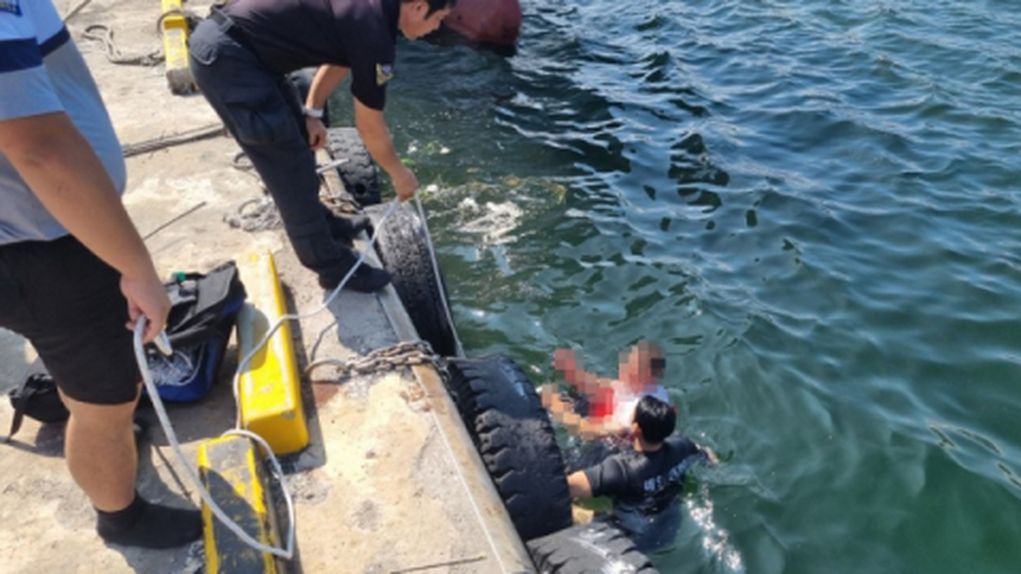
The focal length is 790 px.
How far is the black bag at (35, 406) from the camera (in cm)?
314.5
